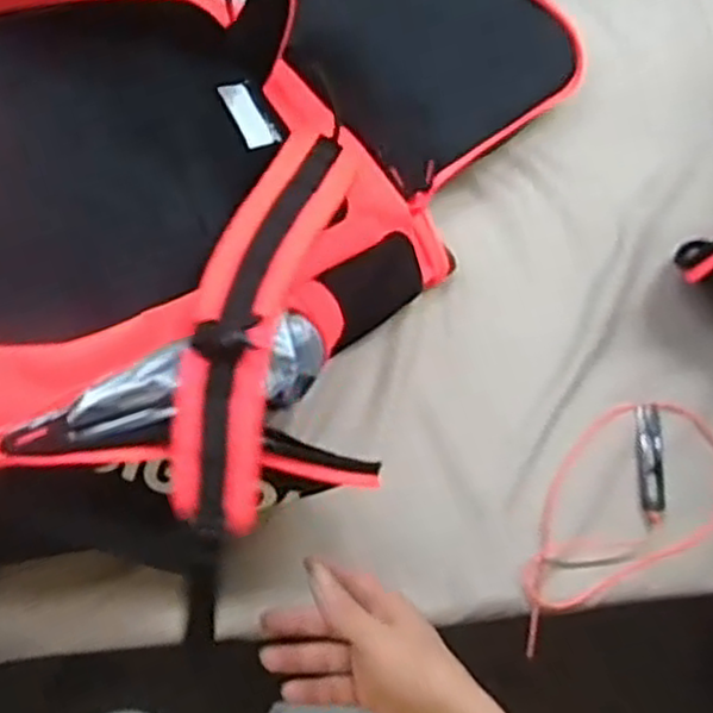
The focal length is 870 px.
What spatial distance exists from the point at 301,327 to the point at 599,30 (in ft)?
1.666

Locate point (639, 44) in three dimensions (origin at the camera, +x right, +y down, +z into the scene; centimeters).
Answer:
(30.1, -33.7, 97.1)

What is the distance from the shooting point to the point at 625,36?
3.188 ft

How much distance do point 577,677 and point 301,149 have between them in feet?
3.531

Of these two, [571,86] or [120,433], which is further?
[571,86]

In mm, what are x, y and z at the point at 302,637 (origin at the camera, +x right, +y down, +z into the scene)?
(-41, 206, 651)

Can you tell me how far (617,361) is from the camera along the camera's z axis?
33.76 inches

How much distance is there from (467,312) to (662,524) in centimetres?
24.6

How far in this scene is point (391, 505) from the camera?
0.769 metres

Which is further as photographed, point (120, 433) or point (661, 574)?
point (661, 574)

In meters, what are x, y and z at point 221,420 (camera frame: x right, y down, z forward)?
(-0.093, 0.044, 0.596)

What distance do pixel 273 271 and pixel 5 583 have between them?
313mm

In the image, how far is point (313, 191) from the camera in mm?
690

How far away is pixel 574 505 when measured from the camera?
0.797 meters

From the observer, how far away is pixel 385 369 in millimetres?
812

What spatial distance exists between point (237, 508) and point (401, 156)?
410 millimetres

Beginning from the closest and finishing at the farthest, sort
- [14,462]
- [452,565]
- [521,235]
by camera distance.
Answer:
[14,462]
[452,565]
[521,235]

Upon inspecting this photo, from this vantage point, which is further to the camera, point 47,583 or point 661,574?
point 661,574

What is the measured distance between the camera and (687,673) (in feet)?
4.736

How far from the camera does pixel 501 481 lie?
79.5 centimetres

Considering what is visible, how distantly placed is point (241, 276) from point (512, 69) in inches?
15.98

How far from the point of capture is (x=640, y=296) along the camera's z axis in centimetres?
86.3

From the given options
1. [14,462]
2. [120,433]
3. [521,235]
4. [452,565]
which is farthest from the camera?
[521,235]
